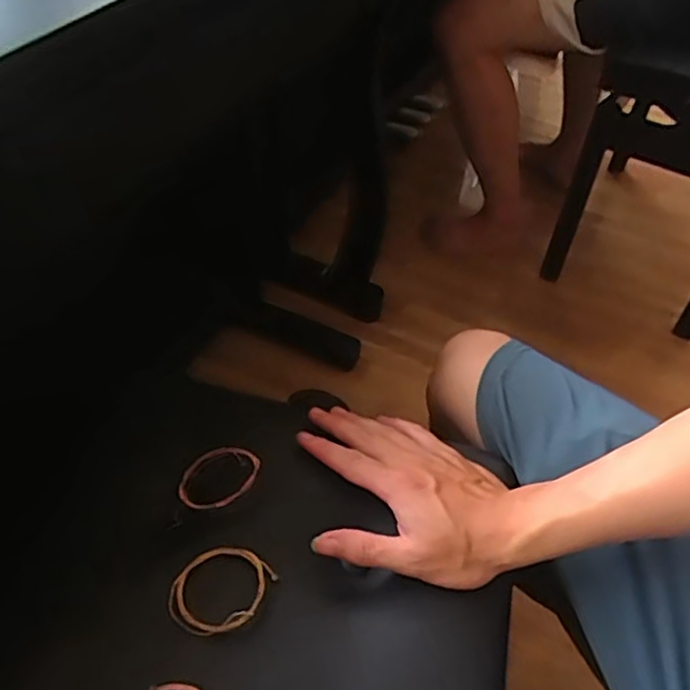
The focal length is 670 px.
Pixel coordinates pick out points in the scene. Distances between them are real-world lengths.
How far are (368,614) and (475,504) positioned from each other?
99mm

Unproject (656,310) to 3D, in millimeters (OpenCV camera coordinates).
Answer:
(694, -77, 1486)

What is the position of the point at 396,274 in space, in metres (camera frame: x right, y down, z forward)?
(0.112, -0.153, 1.458)

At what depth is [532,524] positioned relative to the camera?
415 millimetres

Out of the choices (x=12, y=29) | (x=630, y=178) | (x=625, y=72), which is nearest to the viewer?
(x=12, y=29)

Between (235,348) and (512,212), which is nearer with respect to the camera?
(235,348)

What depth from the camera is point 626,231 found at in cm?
175.3

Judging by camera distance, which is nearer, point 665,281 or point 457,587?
point 457,587

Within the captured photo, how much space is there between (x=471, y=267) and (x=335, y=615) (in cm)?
127.1

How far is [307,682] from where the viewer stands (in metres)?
0.387

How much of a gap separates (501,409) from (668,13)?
2.982 feet

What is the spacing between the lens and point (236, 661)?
39.3 centimetres

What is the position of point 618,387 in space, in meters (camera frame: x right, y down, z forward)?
(0.556, 0.086, 1.354)

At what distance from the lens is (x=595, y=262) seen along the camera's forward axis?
5.459 ft

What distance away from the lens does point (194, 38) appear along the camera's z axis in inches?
21.38

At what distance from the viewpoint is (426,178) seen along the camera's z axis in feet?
5.703

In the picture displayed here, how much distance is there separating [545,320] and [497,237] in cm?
25.8

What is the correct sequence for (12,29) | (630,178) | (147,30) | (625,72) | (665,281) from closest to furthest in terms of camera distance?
(147,30)
(12,29)
(625,72)
(665,281)
(630,178)

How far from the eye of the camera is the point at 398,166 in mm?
1653

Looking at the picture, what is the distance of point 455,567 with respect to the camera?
42.3cm

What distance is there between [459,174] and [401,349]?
2.554 ft

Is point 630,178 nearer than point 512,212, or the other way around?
point 512,212

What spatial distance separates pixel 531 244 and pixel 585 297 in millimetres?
205
